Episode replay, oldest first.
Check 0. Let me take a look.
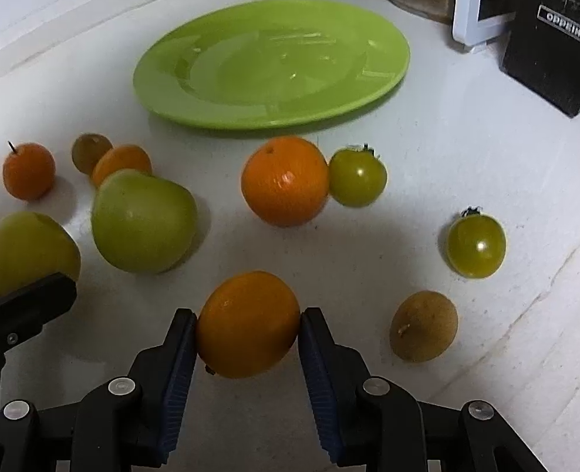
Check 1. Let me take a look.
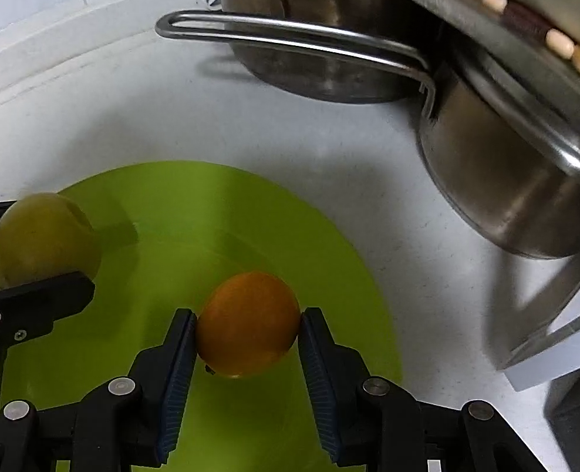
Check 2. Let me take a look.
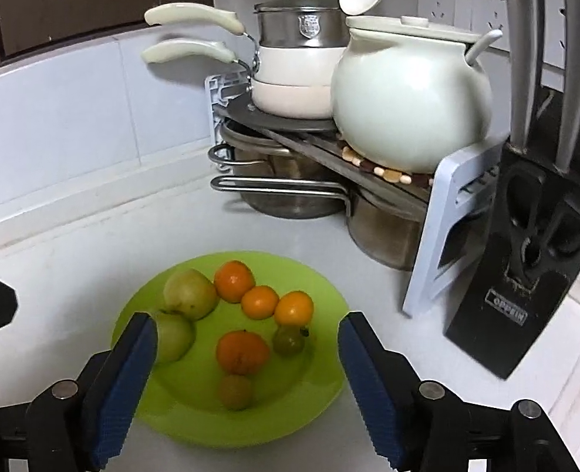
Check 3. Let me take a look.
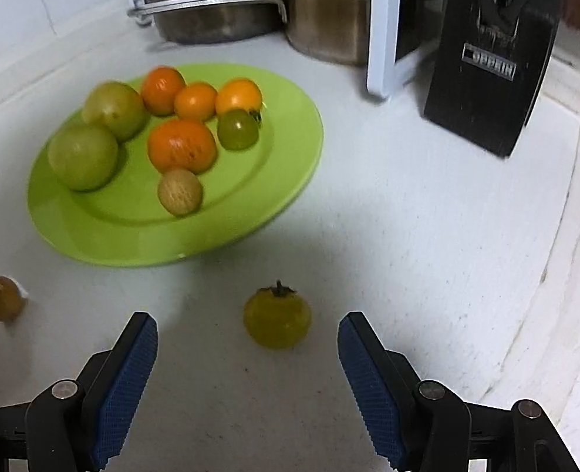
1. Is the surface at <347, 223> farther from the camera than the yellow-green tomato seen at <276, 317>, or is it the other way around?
The surface at <347, 223>.
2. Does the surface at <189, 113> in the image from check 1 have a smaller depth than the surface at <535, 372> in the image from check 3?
No.
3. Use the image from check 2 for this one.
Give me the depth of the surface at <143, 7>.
45.0 centimeters.
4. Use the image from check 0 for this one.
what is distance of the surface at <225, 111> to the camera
21.4 centimeters.
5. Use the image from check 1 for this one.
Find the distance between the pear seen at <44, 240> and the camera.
11.3 centimeters.
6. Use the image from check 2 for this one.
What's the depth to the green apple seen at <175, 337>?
27.7 centimeters.
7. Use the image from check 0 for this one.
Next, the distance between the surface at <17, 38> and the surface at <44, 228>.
44.8 centimeters.
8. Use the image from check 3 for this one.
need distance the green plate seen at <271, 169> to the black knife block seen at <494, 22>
18.9 centimeters.
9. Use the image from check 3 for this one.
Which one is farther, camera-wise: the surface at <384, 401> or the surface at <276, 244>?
The surface at <276, 244>.
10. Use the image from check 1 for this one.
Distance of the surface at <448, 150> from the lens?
18.5 centimeters.
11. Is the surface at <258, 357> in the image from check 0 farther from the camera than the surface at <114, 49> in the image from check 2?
No.
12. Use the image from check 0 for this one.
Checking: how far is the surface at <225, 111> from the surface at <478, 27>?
23.5 centimeters.
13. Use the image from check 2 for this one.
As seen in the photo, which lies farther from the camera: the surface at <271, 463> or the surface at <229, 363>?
The surface at <229, 363>.
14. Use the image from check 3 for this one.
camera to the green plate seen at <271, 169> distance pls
22.1 centimeters.
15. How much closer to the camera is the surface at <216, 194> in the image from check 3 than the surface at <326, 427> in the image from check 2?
3.7 centimeters.
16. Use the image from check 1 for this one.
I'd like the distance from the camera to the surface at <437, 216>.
20.0 centimeters.
